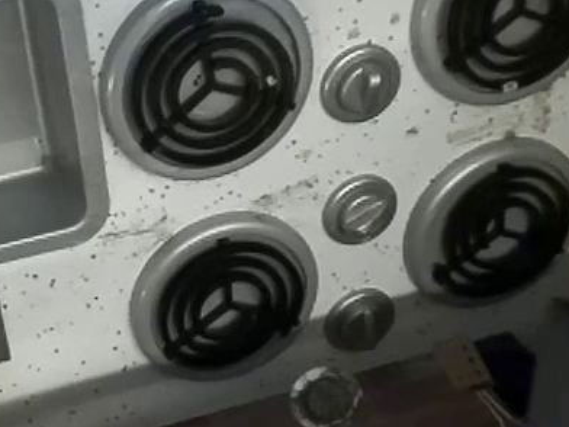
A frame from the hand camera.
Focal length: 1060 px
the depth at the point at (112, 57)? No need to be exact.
62 centimetres

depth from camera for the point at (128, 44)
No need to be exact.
62 centimetres

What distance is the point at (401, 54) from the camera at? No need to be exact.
71 centimetres

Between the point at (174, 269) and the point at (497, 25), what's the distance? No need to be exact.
26 centimetres

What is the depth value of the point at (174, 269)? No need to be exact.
70 centimetres

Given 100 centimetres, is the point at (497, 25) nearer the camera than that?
Yes

